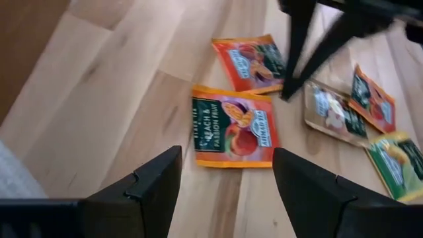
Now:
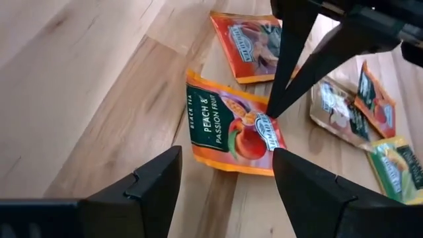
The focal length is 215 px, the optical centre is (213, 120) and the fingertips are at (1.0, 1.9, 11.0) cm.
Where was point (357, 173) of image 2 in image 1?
[357, 169]
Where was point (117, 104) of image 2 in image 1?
[140, 129]
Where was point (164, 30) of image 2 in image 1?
[172, 63]
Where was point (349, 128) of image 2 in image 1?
[346, 128]
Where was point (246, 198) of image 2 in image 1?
[248, 191]
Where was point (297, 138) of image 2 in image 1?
[294, 142]
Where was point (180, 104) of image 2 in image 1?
[188, 123]
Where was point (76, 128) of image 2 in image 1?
[111, 150]
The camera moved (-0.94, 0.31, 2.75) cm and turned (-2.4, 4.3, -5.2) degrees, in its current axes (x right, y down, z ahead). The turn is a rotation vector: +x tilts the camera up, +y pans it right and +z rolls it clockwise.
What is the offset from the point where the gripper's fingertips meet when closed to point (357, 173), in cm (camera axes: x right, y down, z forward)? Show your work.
Same point in image 1: (357, 169)
Lens distortion: small
With the camera's turn undone = (357, 169) rotated by (2.4, -4.3, 5.2) degrees = (329, 169)
Parallax in x = 329 - 357 = -28 px
Pixels from centre = 329 - 213 = 116 px
Depth = (focal length · move right - pixels from centre · move ahead) / parallax = (215 · (-0.94) - 116 · 2.75) / (-28) = (-202.1 - 319) / (-28) = -521.1 / (-28) = 18.6 cm
Right of the camera ≈ 12.7 cm
Down from the camera ≈ 4.6 cm
Offset = (right, down, depth) - fingertips = (12.7, 4.6, 18.6) - (1.0, 1.9, 11.0) = (11.7, 2.7, 7.6) cm
Between the fingers? no
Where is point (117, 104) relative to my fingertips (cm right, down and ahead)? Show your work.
Same point in image 1: (140, 129)
Lens distortion: small
With the camera's turn undone = (140, 129) rotated by (2.4, -4.3, 5.2) degrees = (121, 113)
Parallax in y = 113 - 104 = 9 px, too small to triangulate
Depth ≈ 11.3 cm
Right of the camera = (x - centre x) · depth / focal length = (117 - 213) · 11.3 / 215 = -5.0 cm
Down from the camera = (y - centre y) · depth / focal length = (104 - 120) · 11.3 / 215 = -0.8 cm
Offset = (right, down, depth) - fingertips = (-5.0, -0.8, 11.3) - (1.0, 1.9, 11.0) = (-6.0, -2.7, 0.3) cm
Between the fingers? no
